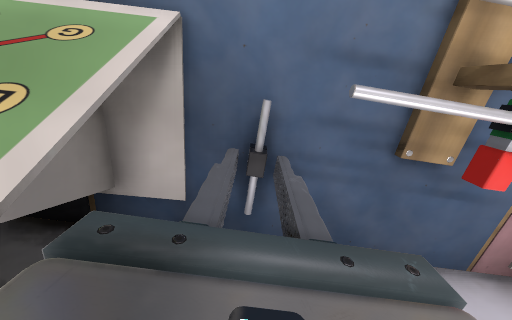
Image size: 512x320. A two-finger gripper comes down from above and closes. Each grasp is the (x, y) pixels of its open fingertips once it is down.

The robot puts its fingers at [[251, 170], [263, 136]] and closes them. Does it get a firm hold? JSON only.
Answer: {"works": false, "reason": "too_narrow"}

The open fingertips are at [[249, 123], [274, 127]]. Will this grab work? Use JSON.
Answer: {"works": true}

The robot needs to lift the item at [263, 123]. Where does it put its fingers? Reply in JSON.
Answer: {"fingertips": [[237, 154], [274, 160]]}

